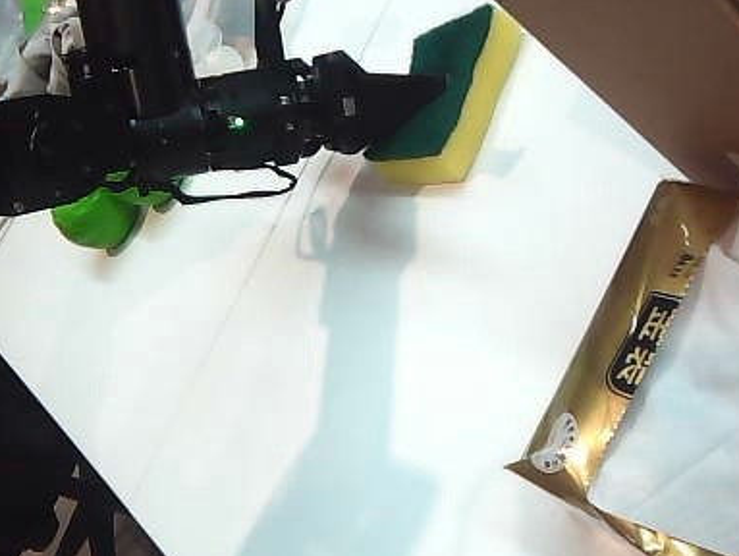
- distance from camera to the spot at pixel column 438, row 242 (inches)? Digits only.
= 21
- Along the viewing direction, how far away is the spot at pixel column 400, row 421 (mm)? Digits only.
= 488
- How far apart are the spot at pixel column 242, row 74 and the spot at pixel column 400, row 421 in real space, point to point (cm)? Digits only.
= 22
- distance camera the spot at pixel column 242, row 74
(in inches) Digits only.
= 21
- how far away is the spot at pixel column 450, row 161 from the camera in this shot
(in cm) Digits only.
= 53
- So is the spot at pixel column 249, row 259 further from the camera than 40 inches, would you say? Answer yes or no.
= No.
